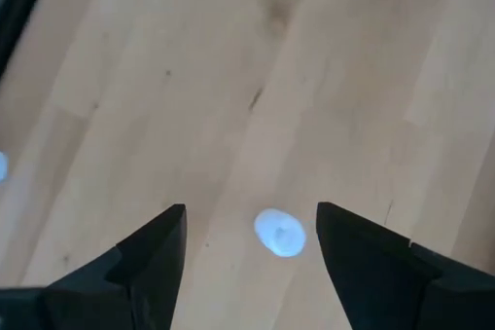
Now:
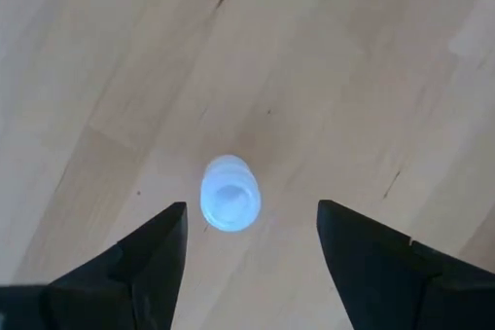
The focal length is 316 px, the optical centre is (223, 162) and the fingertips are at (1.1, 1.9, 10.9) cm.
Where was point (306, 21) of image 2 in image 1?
[310, 112]
